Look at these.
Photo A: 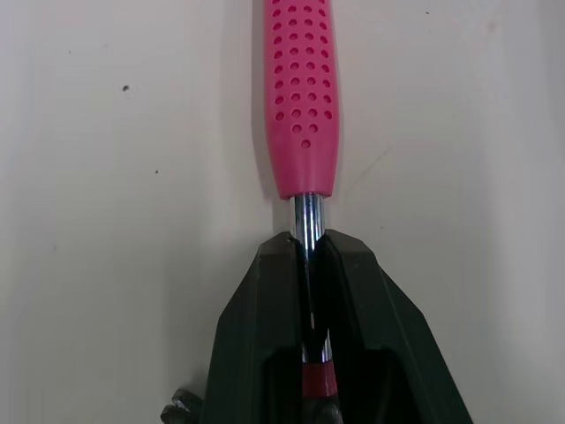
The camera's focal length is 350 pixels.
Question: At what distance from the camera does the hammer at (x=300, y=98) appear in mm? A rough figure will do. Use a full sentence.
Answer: The hammer at (x=300, y=98) appears at a camera distance of 99 millimetres.

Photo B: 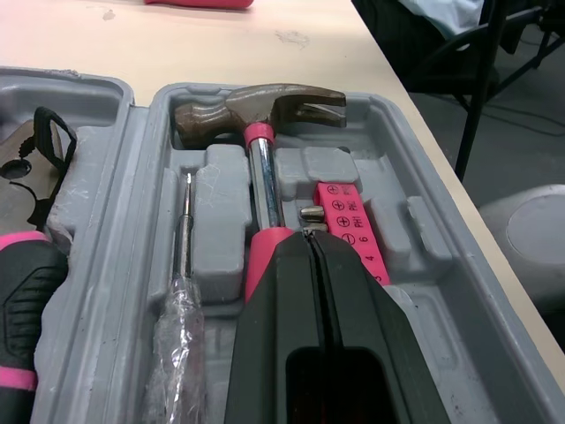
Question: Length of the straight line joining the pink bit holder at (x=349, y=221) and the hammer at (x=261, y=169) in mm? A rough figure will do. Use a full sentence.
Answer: distance from the pink bit holder at (x=349, y=221) to the hammer at (x=261, y=169) is roughly 39 millimetres

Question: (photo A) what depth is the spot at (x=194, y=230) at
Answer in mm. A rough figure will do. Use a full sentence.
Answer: The range from the camera to the spot at (x=194, y=230) is 104 millimetres.

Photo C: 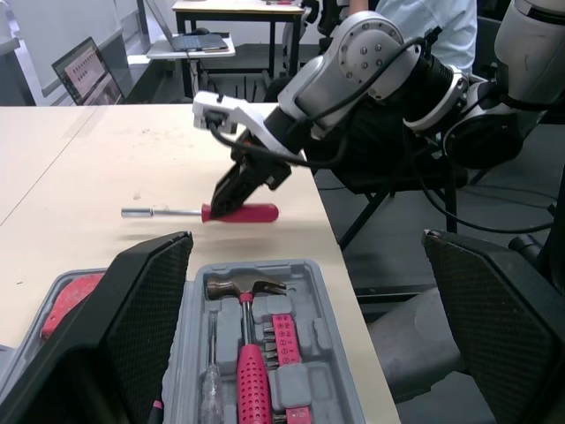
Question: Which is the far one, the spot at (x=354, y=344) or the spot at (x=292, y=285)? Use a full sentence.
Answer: From the camera's viewpoint, the farther of the spot at (x=354, y=344) and the spot at (x=292, y=285) is the spot at (x=292, y=285).

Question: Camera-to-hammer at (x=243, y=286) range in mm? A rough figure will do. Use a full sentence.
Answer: The distance between the lens and the hammer at (x=243, y=286) is 319 millimetres.

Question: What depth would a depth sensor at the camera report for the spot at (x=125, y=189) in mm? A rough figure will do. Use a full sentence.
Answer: The spot at (x=125, y=189) appears at a camera distance of 471 millimetres.

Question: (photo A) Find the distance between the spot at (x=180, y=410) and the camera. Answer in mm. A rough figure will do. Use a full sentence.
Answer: Looking through the camera, the spot at (x=180, y=410) is about 95 millimetres away.

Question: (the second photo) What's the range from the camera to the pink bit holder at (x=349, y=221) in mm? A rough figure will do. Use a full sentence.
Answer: The camera's distance to the pink bit holder at (x=349, y=221) comes out to 127 millimetres.

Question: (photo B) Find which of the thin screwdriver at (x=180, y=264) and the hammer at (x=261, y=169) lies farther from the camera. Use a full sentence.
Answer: Of the thin screwdriver at (x=180, y=264) and the hammer at (x=261, y=169), the more remote from the camera is the hammer.

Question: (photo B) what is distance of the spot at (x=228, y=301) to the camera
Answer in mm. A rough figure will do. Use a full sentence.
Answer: Looking through the camera, the spot at (x=228, y=301) is about 111 millimetres away.

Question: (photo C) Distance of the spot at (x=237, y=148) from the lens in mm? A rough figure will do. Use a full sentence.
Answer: The spot at (x=237, y=148) appears at a camera distance of 338 millimetres.

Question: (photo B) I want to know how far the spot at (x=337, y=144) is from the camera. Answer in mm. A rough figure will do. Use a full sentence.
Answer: In camera coordinates, the spot at (x=337, y=144) has a depth of 174 millimetres.

